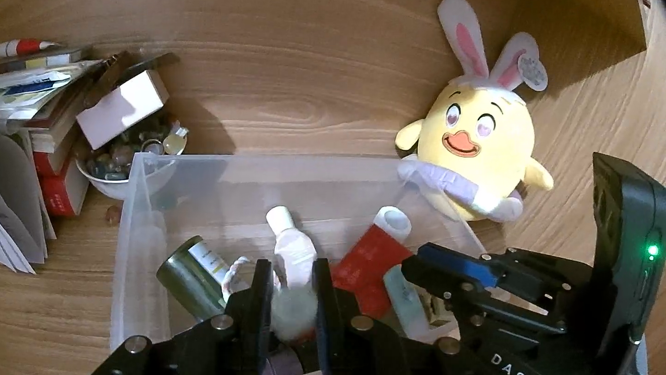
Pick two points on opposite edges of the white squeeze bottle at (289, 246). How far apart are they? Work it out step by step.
True size ≈ 3.1 cm
Edges: (275, 252), (309, 238)
Size in the image = sqrt((309 - 275)^2 + (252 - 238)^2) = 37 px
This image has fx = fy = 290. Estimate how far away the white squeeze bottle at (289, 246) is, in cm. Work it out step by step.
Depth = focal length * true size / size in the image = 290 * 3.1 / 37 = 24.3 cm
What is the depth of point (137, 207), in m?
0.160
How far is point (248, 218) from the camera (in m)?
0.252
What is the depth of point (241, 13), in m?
0.225
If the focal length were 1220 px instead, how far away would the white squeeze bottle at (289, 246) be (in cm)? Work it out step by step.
Depth = focal length * true size / size in the image = 1220 * 3.1 / 37 = 102.2 cm
